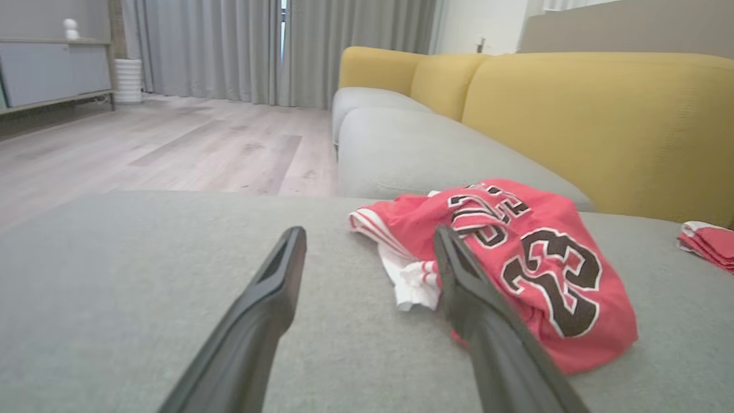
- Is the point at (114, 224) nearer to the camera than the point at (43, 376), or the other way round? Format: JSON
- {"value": "point at (43, 376)"}
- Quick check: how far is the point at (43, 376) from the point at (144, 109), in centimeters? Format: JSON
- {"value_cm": 308.6}
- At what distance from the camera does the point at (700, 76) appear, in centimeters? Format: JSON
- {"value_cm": 62.4}
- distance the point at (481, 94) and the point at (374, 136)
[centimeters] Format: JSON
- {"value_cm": 77.9}
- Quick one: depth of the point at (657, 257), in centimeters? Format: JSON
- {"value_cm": 40.2}
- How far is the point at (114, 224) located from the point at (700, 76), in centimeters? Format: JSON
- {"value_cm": 102.4}
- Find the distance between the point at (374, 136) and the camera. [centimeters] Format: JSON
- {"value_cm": 99.9}
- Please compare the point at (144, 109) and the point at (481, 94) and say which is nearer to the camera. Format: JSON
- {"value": "point at (481, 94)"}
